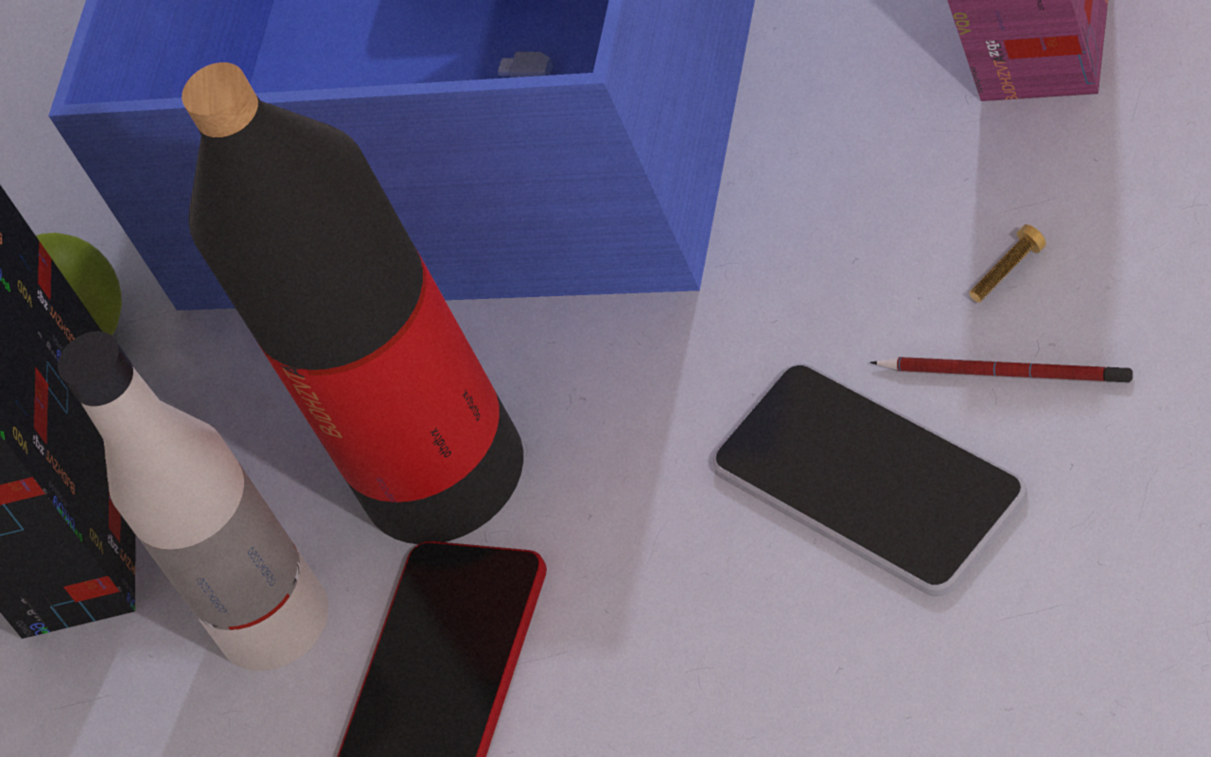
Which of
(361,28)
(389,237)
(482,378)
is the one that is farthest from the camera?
(361,28)

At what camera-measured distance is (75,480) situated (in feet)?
5.812

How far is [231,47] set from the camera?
198.3 cm

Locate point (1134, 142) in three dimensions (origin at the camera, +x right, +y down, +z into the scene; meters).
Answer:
(0.269, -0.120, 1.796)

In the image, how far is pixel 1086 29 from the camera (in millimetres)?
1797

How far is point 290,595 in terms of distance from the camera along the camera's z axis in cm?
173.8

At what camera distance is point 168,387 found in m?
1.894

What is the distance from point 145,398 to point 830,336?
14.28 inches

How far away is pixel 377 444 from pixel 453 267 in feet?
0.541

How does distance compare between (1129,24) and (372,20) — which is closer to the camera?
(1129,24)

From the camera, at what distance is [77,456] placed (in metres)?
1.782

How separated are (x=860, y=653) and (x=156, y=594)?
381 millimetres

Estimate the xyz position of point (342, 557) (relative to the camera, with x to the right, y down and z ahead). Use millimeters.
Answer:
(-134, 91, 1793)

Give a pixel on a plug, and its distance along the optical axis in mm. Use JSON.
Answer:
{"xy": [526, 65], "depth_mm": 1934}

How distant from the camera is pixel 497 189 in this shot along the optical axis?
1781 millimetres

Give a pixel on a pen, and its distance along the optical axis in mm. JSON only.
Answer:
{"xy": [1009, 369], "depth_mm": 1730}

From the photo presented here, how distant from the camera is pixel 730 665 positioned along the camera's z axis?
168.6 cm

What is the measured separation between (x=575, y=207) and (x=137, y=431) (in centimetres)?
27.6

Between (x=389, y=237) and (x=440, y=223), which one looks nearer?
(x=389, y=237)
